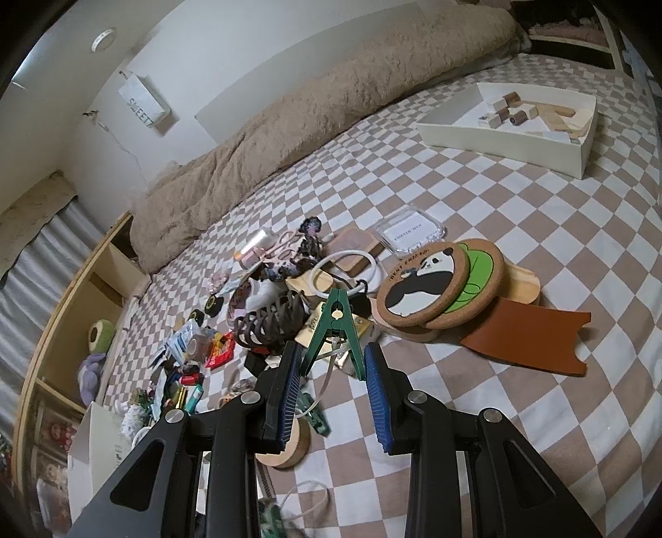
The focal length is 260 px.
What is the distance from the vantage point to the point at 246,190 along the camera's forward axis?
81.1cm

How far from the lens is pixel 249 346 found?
278 millimetres

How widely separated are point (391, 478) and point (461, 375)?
97 mm

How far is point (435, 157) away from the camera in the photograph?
1.240ft

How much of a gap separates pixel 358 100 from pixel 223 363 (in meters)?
0.787

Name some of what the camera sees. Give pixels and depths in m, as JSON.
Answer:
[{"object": "white container", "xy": [509, 137], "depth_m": 0.245}]

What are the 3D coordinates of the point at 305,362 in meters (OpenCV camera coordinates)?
(-0.013, 0.037, 0.116)

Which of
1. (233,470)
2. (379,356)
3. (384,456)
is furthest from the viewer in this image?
(384,456)

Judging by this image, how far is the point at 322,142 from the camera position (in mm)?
734

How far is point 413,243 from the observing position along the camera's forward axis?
0.922ft

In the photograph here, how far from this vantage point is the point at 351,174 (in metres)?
0.501

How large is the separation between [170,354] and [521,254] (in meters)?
0.618

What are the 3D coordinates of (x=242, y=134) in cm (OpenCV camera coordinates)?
(-34.4, -57.0, 80.4)

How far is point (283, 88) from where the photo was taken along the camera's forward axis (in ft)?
2.725

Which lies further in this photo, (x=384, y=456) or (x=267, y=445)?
(x=384, y=456)

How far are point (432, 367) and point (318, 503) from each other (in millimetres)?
156

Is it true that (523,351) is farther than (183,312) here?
No

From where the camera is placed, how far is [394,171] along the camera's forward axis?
0.419m
